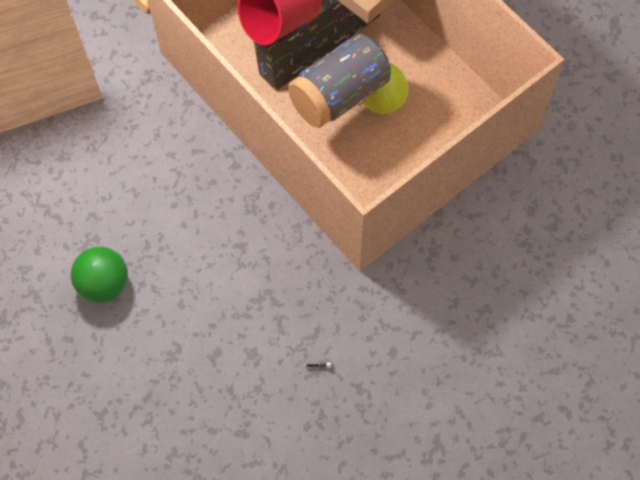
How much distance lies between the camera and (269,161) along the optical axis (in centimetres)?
138.2

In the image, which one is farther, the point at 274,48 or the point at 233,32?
the point at 233,32

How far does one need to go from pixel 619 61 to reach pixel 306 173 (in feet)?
1.560

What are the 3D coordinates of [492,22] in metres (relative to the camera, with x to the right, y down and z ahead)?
(0.206, -0.259, 1.347)

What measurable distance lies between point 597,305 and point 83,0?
0.780 m

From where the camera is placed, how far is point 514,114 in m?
1.310

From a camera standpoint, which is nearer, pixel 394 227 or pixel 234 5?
pixel 394 227

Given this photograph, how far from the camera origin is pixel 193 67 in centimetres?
139.4

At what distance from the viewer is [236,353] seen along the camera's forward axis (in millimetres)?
1327

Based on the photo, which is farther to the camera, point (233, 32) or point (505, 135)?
point (233, 32)

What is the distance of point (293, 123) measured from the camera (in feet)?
4.721

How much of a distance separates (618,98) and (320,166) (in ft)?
1.493

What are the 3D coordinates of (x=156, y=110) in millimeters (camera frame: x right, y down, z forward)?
(-210, -166, 1451)

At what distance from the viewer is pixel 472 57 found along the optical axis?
144.5cm

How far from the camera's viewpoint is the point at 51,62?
134.4 cm

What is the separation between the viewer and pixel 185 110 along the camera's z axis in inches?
57.11

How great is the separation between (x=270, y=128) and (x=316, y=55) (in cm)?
21.0

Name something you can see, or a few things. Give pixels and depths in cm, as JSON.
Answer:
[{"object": "jar", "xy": [340, 80], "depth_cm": 131.1}]
